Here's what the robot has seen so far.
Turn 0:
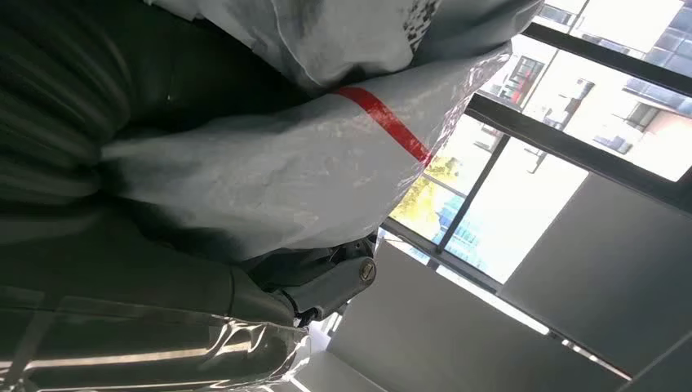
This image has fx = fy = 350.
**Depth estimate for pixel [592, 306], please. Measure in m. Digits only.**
2.05

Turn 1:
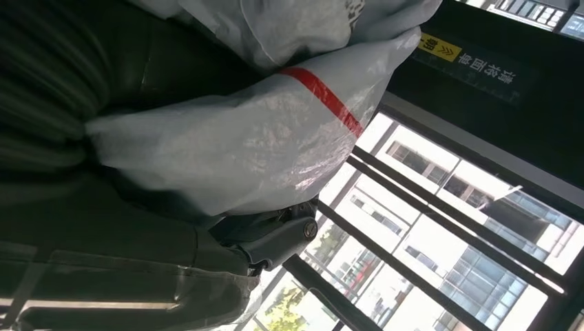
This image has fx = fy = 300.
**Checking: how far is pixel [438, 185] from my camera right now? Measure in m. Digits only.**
2.28

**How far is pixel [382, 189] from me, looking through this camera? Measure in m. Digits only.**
2.36

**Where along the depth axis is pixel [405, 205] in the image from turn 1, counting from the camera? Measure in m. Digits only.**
2.28

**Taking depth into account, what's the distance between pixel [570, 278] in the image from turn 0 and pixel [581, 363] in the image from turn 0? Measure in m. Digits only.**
0.47

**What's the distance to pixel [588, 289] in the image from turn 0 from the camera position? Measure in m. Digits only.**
2.04

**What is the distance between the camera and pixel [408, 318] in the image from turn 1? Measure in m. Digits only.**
2.04

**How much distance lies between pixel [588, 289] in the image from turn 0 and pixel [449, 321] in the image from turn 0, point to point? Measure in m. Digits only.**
0.83

